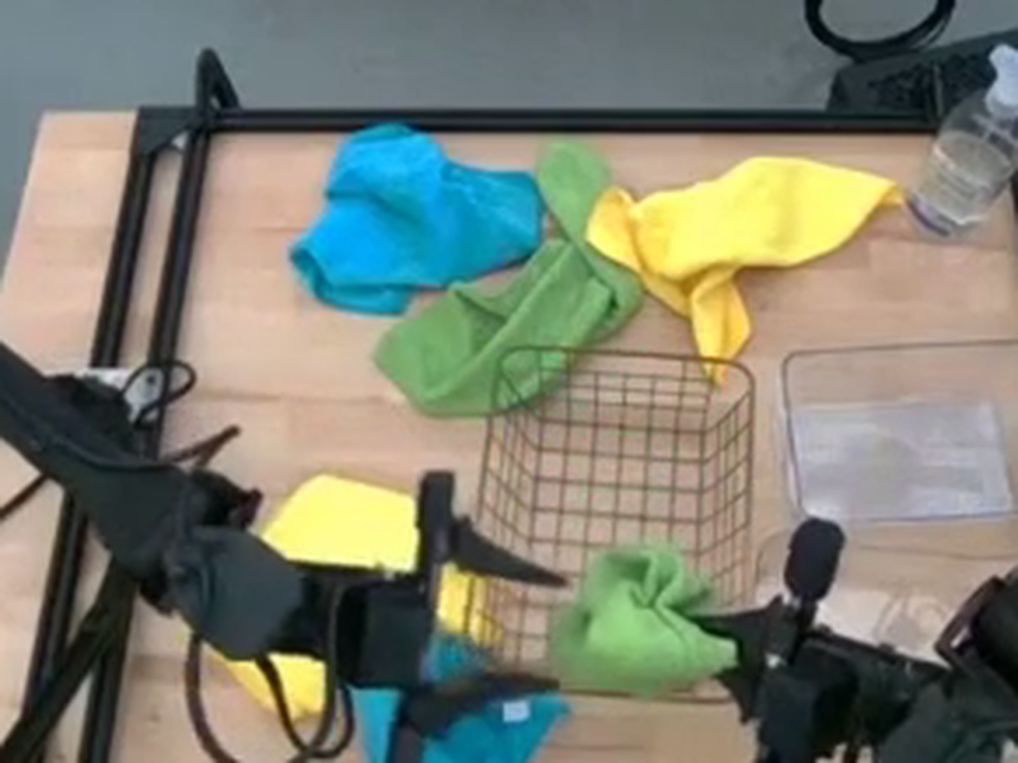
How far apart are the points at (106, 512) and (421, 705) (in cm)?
21.7
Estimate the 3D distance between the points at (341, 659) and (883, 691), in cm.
32.3
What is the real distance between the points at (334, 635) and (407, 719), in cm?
6.6
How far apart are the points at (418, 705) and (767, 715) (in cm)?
20.5
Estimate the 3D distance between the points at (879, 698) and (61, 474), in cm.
50.3
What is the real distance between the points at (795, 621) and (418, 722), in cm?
23.9
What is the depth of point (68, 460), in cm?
65.5
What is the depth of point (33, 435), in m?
0.651
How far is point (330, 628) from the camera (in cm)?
65.0
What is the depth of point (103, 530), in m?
0.652
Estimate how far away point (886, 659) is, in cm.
68.6
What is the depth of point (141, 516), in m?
0.659
